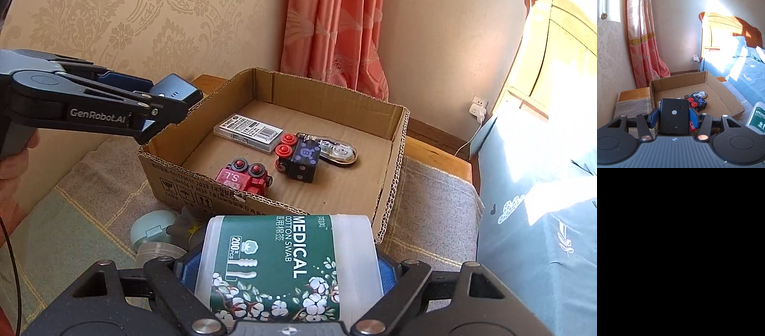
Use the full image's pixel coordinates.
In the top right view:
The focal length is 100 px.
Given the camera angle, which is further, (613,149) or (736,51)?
(736,51)

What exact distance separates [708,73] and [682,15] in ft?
3.781

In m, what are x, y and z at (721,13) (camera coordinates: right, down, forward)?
(0.680, -1.155, 1.151)

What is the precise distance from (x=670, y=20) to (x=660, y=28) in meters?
0.184

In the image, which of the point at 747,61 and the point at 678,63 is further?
the point at 678,63

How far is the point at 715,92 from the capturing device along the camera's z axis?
1.265ft

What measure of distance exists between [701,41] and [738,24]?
0.855 metres

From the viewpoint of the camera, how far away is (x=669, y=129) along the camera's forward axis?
123 mm

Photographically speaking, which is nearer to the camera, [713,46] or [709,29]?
[709,29]

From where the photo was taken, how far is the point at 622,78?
0.501m

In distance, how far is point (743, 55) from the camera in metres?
1.262

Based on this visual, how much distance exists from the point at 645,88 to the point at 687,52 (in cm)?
117.2

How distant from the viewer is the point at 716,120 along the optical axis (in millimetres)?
93

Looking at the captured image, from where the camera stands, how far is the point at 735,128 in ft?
0.209

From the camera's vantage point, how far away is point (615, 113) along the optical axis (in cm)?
29.7

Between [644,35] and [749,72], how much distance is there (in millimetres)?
1058

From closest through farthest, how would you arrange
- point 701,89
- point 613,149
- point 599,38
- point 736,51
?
point 613,149 → point 599,38 → point 701,89 → point 736,51

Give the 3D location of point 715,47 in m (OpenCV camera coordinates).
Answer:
(0.515, -0.546, 1.292)

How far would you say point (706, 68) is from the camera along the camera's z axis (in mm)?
1329

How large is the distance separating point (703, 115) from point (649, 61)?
79.0 cm

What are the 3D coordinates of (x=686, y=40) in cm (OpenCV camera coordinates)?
(8.1, -65.4, 133.3)

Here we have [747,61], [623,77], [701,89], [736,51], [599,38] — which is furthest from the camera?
[736,51]

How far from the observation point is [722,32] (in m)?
1.240
